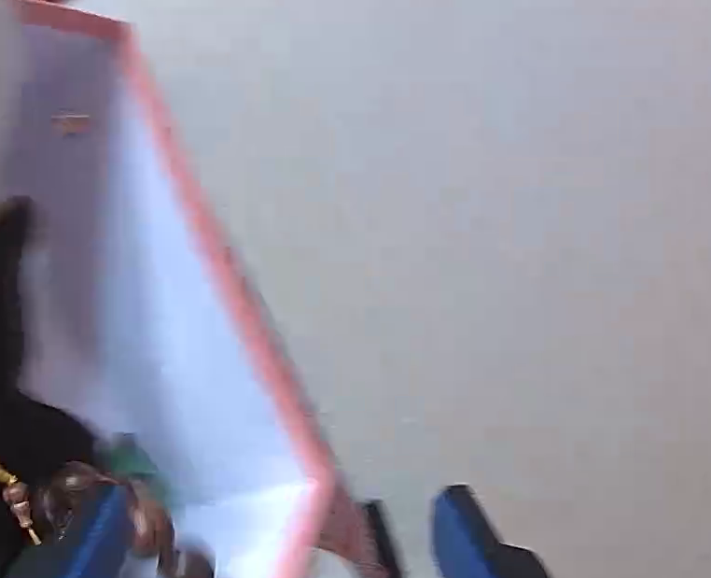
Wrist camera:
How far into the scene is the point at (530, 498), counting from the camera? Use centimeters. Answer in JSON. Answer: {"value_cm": 85.2}
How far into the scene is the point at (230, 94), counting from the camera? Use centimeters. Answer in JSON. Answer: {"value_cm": 72.1}
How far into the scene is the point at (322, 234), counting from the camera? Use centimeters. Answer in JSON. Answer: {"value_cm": 76.5}
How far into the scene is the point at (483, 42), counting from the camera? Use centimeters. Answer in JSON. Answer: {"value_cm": 67.6}
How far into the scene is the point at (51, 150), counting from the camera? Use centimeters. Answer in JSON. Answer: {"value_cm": 31.4}
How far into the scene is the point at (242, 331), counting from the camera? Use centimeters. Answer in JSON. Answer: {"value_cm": 33.5}
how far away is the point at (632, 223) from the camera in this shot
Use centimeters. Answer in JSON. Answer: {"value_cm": 72.5}
